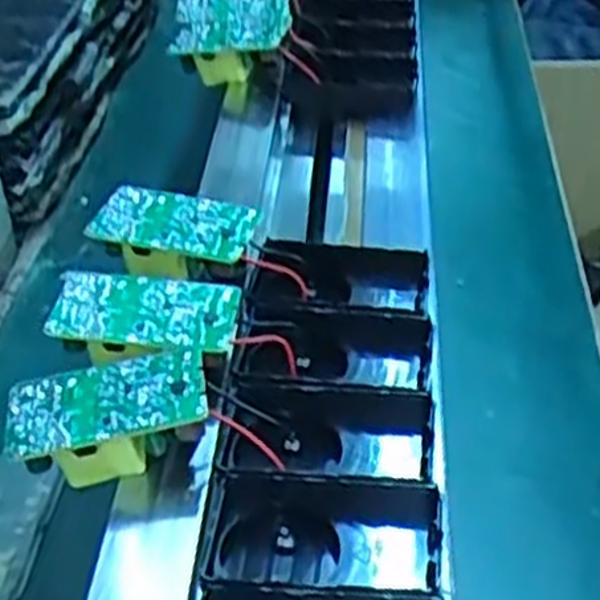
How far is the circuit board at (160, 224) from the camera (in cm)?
40.9
